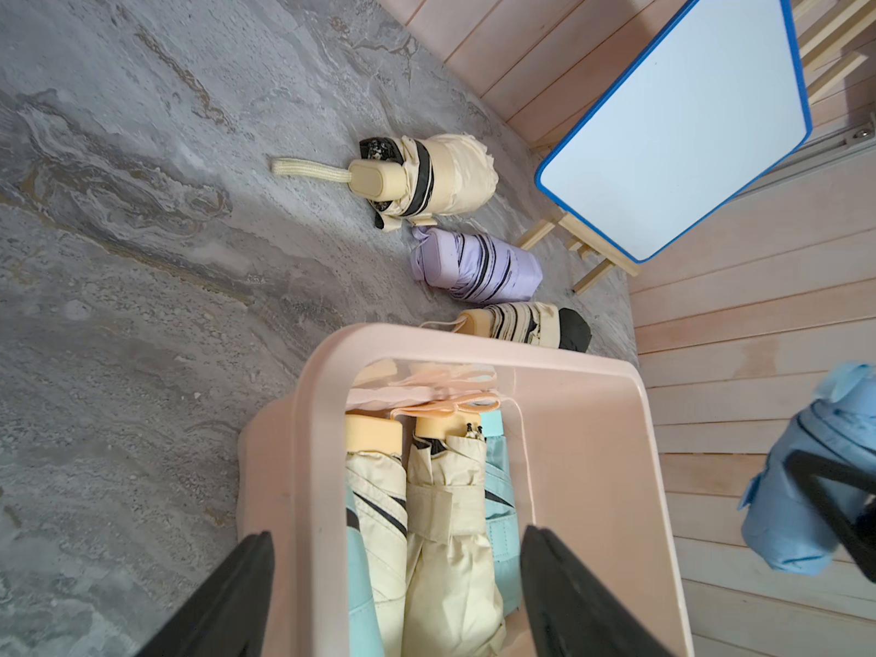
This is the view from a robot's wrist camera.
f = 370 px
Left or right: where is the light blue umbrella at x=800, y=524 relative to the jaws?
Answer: right
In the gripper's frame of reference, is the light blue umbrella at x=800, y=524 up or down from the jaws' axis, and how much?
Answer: 15.3 centimeters down.
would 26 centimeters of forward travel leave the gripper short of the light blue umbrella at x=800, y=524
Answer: No.
